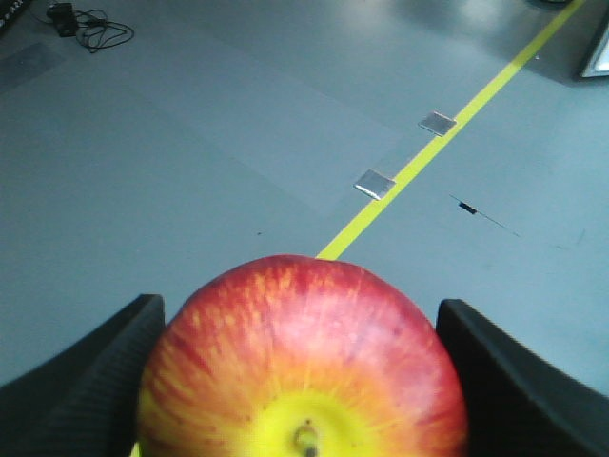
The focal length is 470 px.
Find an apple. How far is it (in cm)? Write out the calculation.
Location: (297, 356)
Edges: (150, 356), (448, 356)
Apparent size = 448 − 150 = 298 px
Physical size ≈ 6.4 cm
Depth = focal length × physical size ÷ apparent size = 470 × 6.4 ÷ 298 = 10.1 cm
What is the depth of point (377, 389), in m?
0.09
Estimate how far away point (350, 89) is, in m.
2.11
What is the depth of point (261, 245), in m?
1.59
